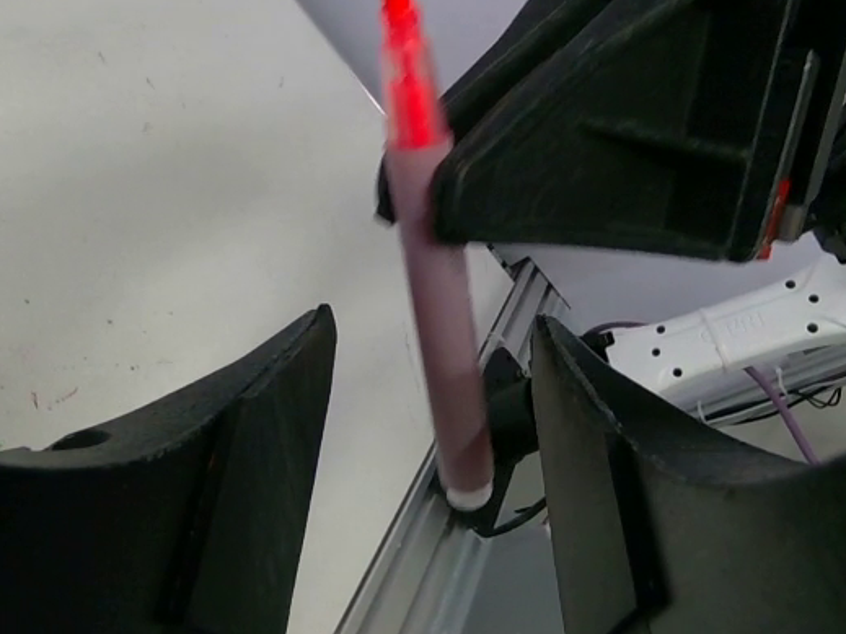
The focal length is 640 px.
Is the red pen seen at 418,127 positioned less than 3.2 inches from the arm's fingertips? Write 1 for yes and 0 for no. 1
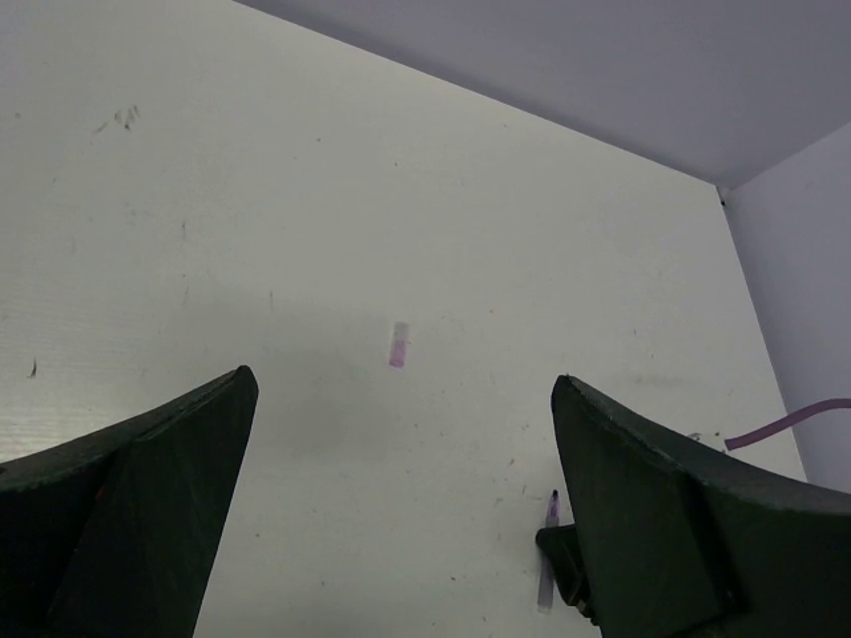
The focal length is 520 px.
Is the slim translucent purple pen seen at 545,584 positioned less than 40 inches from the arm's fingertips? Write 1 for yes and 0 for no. 1
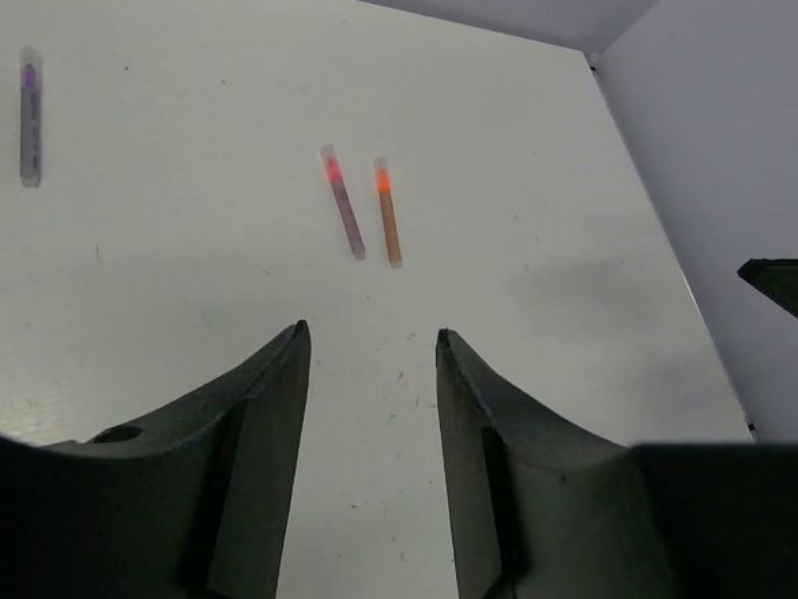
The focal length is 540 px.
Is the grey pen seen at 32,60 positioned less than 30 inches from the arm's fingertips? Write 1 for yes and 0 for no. 1
